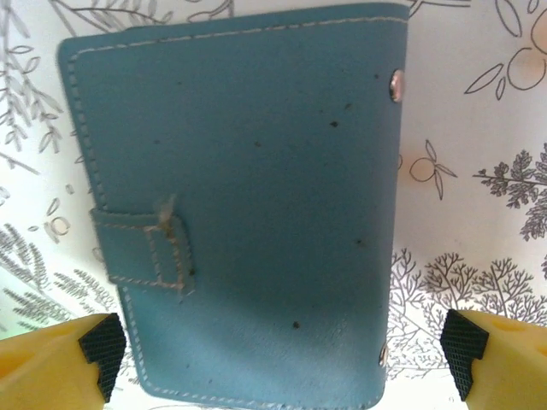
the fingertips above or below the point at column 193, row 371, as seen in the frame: above
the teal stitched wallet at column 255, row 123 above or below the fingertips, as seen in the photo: above
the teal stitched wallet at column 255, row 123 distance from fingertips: 2 inches
